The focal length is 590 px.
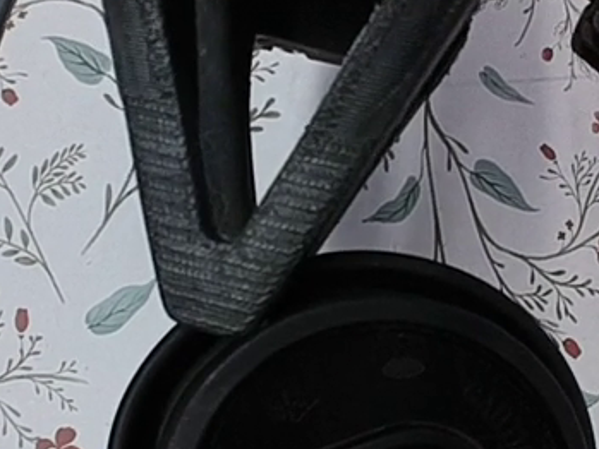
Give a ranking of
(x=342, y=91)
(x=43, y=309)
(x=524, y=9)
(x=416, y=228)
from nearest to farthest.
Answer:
(x=342, y=91) → (x=43, y=309) → (x=416, y=228) → (x=524, y=9)

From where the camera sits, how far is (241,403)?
0.270 feet

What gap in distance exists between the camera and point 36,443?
0.605 ft

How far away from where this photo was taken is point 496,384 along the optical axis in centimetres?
8.6

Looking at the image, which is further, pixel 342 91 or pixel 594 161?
pixel 594 161

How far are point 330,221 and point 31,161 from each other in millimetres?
163

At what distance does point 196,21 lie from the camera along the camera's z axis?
86mm

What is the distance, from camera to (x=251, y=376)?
0.271 ft

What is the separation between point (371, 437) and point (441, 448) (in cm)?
1.1

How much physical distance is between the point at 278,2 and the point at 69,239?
4.79 inches

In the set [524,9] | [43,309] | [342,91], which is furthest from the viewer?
[524,9]

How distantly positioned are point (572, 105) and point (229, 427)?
0.727 ft

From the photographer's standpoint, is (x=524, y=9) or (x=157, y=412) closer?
(x=157, y=412)

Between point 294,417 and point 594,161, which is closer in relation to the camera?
point 294,417

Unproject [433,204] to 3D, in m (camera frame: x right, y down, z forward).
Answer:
(0.051, -0.008, 0.220)

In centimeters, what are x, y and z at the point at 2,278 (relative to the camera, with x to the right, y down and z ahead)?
(-10.9, 1.9, 19.6)

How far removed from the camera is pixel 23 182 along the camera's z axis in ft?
0.670

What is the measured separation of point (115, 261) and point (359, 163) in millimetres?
144

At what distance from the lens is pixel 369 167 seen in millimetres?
83

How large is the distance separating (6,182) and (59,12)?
75 mm

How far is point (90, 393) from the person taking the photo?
0.626 feet

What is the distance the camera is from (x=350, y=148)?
7.9 cm

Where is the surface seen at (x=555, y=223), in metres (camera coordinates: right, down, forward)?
(0.105, 0.000, 0.225)
